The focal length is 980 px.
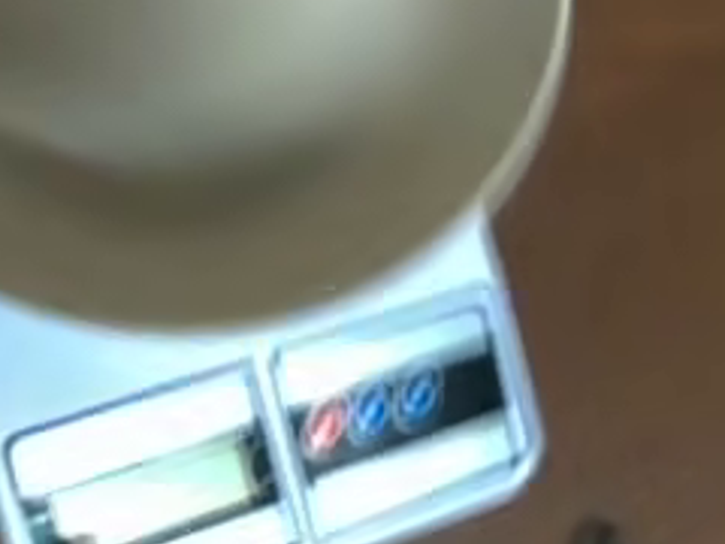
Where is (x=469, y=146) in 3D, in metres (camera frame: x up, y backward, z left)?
(0.028, -0.217, -0.023)

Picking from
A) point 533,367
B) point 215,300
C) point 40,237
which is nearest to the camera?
point 215,300

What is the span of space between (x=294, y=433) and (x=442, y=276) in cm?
6.2

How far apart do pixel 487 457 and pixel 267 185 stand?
10.7 centimetres

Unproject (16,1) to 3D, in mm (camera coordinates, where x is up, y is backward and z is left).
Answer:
(68, -243, 87)

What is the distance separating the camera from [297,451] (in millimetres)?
275

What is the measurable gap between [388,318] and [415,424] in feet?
0.105

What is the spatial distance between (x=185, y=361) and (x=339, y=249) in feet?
0.241

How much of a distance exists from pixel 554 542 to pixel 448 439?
0.186 ft

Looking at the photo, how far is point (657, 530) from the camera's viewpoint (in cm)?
32.5

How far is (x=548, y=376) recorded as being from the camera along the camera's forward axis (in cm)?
31.9

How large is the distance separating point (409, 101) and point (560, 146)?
0.096 metres

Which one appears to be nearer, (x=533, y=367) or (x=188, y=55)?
(x=188, y=55)

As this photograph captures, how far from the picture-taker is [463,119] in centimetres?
22.4

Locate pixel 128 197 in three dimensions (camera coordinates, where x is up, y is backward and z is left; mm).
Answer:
(19, -249, 60)

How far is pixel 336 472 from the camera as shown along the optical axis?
280mm

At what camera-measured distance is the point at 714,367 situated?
1.103ft

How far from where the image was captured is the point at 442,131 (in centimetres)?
22.9

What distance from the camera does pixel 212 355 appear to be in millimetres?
268

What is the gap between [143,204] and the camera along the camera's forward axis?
0.249 meters

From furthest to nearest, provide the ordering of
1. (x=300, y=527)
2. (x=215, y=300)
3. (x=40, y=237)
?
(x=300, y=527)
(x=40, y=237)
(x=215, y=300)

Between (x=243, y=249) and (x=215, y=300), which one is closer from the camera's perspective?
(x=215, y=300)

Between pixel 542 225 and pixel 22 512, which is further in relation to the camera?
pixel 542 225
